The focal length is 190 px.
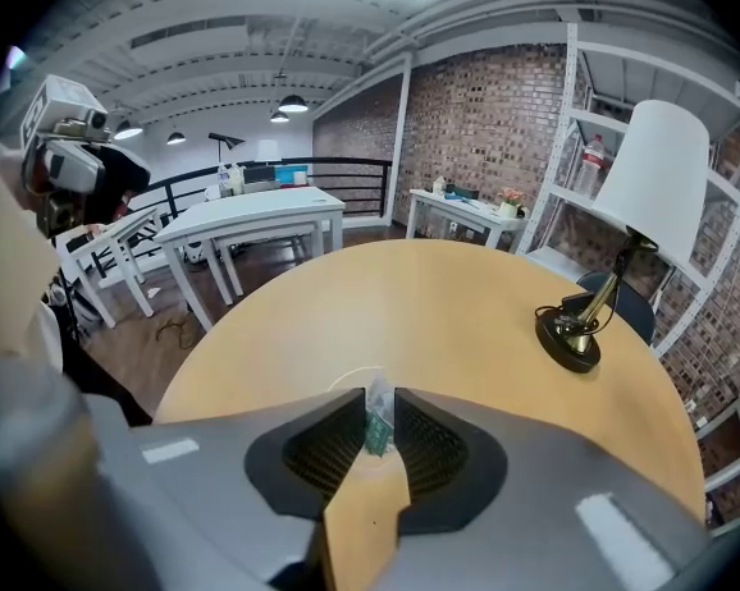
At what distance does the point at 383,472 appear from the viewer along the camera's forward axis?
0.130 meters

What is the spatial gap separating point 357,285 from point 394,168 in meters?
2.911

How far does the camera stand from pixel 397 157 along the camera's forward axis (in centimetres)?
245.2

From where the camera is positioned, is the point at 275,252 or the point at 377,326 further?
the point at 275,252

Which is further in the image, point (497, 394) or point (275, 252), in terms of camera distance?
point (275, 252)

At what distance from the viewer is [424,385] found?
0.654 ft

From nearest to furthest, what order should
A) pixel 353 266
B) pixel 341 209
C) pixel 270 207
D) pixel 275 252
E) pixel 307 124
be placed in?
pixel 353 266 < pixel 270 207 < pixel 341 209 < pixel 275 252 < pixel 307 124

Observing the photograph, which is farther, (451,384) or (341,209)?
(341,209)

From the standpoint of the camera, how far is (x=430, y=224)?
240.6 cm

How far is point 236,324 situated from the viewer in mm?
256

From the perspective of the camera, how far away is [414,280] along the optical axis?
1.218 feet

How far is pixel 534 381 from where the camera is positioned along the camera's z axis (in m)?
0.192

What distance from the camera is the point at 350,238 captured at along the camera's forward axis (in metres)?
2.527

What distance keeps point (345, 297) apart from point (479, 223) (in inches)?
44.93

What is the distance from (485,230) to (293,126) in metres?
6.395

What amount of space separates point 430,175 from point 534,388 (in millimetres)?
2586

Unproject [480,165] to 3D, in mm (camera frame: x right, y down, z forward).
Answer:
(1082, -1303, 1528)

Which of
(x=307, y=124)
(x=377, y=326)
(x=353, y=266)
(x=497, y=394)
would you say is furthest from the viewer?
(x=307, y=124)

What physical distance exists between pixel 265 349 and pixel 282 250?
220.5 cm

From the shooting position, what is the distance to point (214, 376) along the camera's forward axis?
0.188m

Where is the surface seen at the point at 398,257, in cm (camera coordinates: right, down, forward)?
(6.7, -8.9, 44.4)

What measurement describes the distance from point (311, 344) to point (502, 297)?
361mm

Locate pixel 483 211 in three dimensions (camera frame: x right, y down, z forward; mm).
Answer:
(706, -532, 1042)
